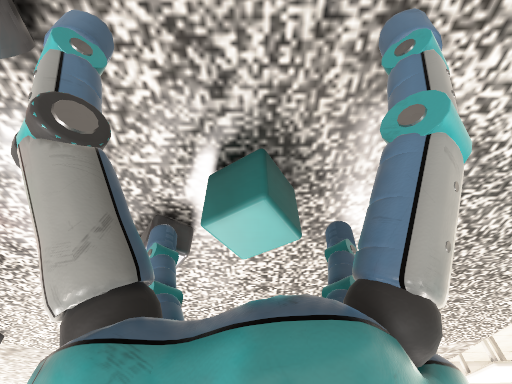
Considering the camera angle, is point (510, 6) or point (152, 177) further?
point (152, 177)

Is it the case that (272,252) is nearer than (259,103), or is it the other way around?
(259,103)

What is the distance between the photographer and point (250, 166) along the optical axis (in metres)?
0.140

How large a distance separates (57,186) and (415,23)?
99mm

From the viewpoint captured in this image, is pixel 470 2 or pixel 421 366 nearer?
pixel 421 366

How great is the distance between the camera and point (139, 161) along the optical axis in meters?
0.154

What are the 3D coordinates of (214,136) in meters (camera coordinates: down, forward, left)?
(-0.030, 0.144, 0.022)

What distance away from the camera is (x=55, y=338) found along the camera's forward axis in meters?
0.350

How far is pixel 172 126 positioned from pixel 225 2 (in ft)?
0.203

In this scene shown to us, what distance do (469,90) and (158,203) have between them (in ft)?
0.602

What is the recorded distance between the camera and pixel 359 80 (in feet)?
0.407

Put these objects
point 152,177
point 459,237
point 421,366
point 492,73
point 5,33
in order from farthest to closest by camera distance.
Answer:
1. point 459,237
2. point 152,177
3. point 492,73
4. point 5,33
5. point 421,366

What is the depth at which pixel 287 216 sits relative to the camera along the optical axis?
13.3cm

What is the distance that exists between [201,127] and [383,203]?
10.8 centimetres

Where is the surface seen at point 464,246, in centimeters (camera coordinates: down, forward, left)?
(4.5, 21.8, -17.0)

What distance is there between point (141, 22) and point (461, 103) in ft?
0.498

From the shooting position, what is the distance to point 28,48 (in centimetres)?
10.1

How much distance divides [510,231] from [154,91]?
26.8 cm

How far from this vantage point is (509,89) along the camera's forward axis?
128mm

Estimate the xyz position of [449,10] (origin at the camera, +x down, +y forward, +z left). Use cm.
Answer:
(-7.2, 10.6, -7.6)

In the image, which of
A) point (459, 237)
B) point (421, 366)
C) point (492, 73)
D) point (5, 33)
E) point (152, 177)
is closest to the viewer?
point (421, 366)

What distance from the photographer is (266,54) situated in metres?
0.116

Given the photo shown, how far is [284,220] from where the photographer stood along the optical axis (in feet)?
0.431
